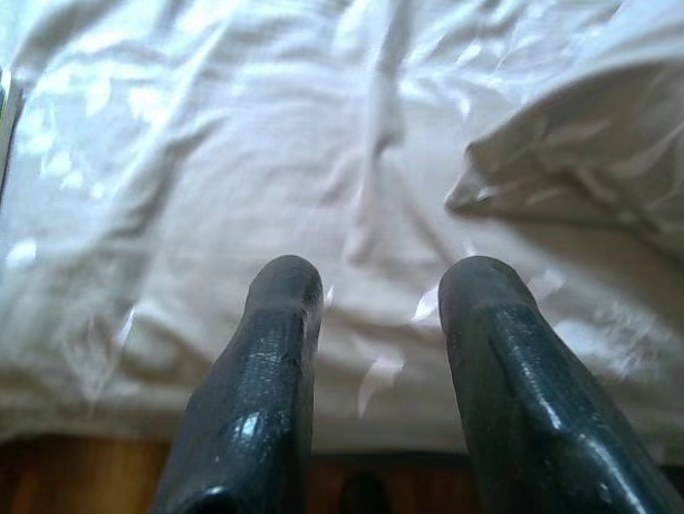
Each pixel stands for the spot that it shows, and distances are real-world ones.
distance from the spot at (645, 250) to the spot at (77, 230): 34.9 cm.
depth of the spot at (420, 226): 27.9 cm.
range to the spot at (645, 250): 26.3 cm.
